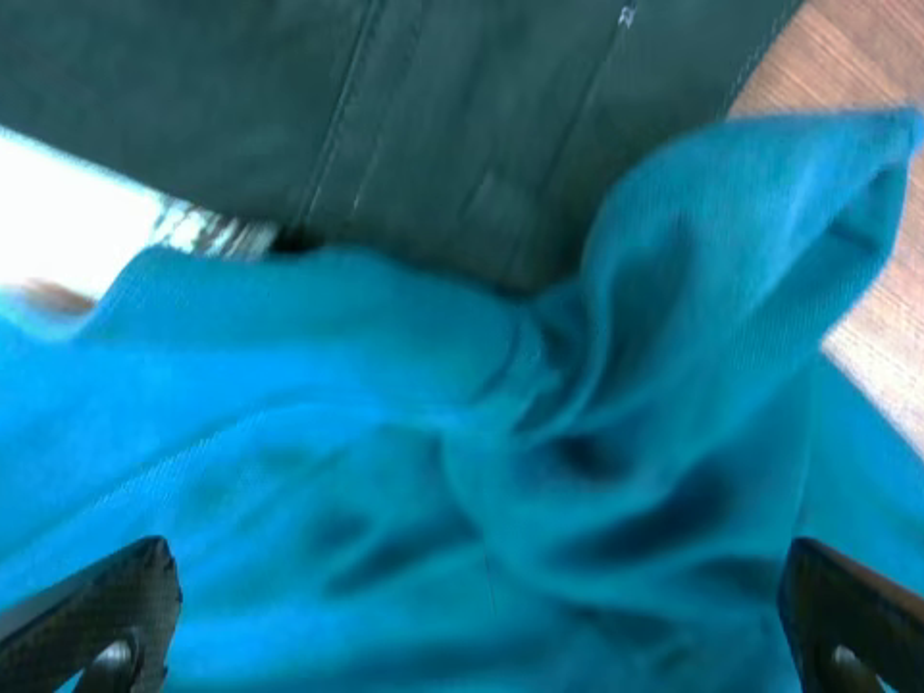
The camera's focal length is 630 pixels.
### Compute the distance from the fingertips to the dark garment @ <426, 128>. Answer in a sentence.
From the end effector fingertips to the dark garment @ <426, 128> it is 8.3 cm.

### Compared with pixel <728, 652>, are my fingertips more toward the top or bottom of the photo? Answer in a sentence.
The fingertips are closer to the top edge than pixel <728, 652>.

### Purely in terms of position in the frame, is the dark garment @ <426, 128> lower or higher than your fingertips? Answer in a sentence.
In the frame, the dark garment @ <426, 128> appears higher than the fingertips.

